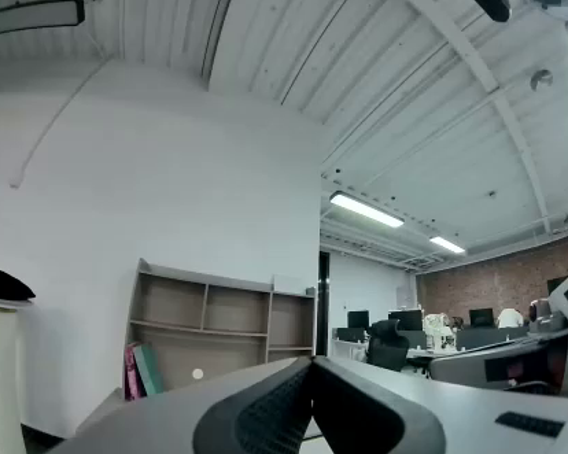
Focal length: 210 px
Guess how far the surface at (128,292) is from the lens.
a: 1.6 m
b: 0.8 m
b
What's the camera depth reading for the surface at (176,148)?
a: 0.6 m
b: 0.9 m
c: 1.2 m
c
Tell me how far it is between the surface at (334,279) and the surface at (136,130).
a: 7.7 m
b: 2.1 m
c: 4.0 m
c
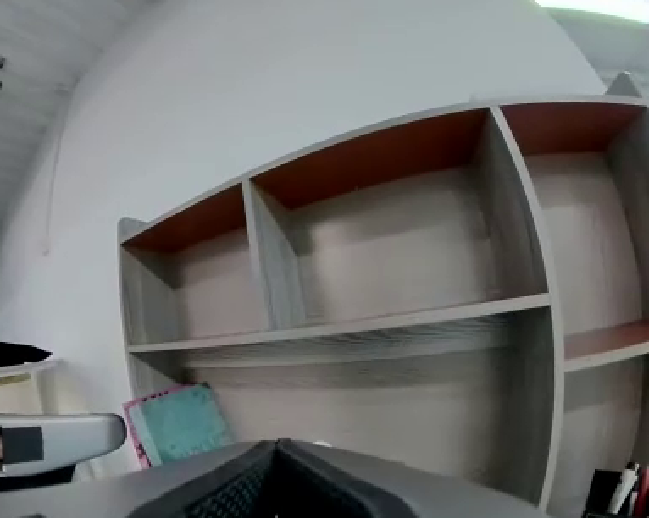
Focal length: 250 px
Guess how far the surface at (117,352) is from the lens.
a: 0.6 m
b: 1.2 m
a
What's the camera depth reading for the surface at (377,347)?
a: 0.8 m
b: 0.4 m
b
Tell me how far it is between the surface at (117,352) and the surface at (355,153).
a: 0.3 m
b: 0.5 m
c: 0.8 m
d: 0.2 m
c
